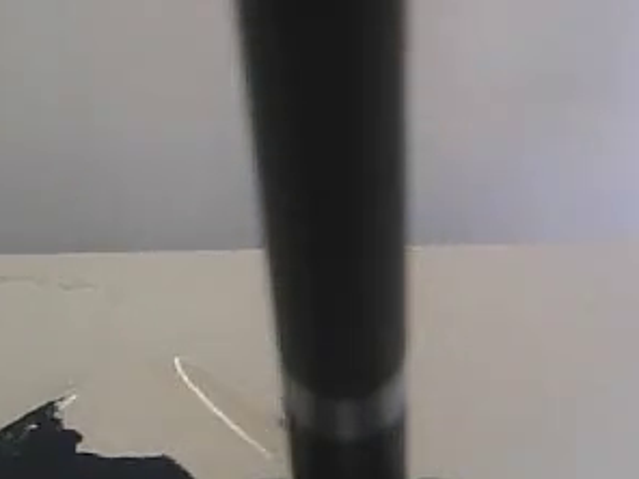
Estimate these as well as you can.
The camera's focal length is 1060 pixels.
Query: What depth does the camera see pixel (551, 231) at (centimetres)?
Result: About 75.4 centimetres.
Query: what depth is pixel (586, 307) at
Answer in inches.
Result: The camera is 25.5 inches from pixel (586, 307).
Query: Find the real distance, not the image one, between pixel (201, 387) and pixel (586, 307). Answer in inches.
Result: Estimated: 9.6 inches.
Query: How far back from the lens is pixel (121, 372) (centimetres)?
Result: The camera is 58.5 centimetres from pixel (121, 372).
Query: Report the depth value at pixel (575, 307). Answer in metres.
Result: I'd estimate 0.648 metres.
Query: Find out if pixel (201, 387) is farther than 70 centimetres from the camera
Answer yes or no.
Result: No.
